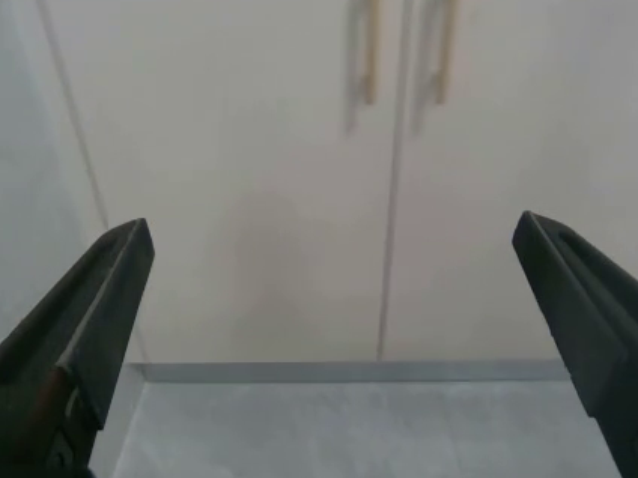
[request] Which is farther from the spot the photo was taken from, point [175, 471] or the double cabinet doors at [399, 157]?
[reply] point [175, 471]
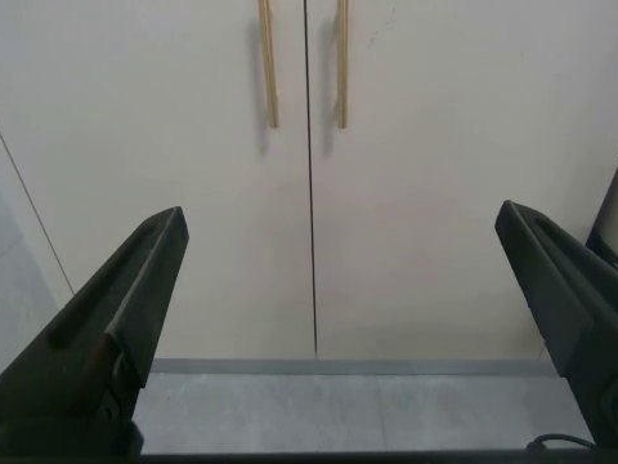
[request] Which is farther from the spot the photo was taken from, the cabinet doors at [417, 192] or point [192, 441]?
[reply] point [192, 441]
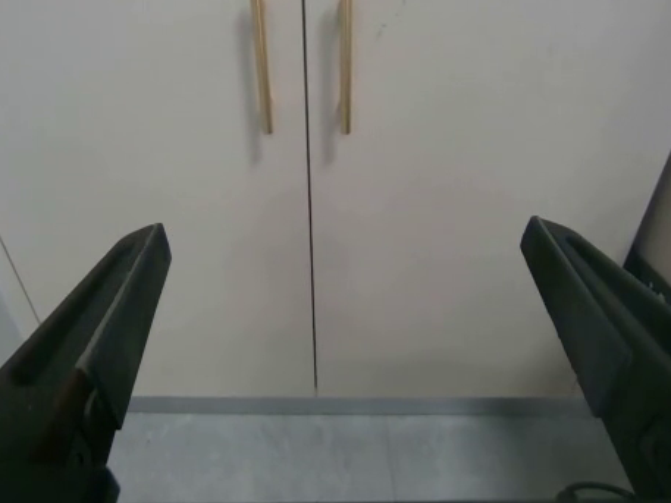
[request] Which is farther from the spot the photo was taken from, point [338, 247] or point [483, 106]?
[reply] point [338, 247]
